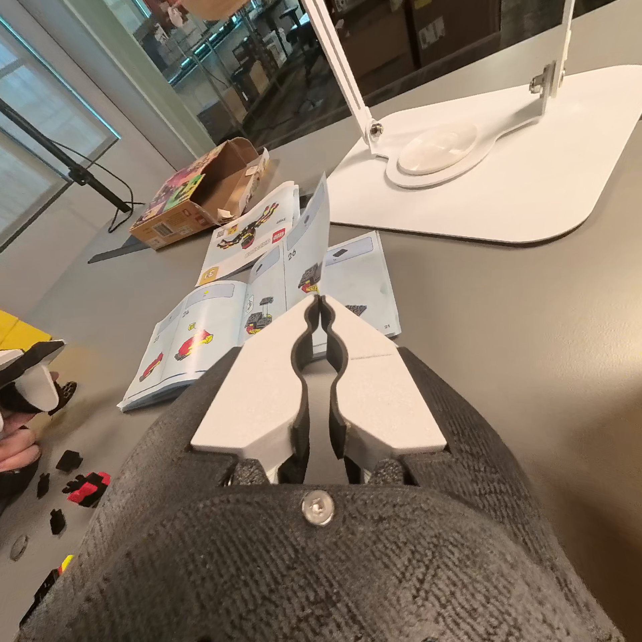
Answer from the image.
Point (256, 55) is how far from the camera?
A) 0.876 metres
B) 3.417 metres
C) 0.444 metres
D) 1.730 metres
B
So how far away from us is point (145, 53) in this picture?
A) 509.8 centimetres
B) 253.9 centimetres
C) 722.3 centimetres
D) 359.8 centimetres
B
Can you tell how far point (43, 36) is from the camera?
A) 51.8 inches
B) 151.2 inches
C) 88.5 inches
C
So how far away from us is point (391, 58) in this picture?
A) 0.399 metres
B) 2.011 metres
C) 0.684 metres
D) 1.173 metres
B
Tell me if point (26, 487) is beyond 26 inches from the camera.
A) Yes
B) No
B
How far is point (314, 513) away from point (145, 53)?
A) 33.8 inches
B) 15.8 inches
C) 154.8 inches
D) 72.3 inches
C
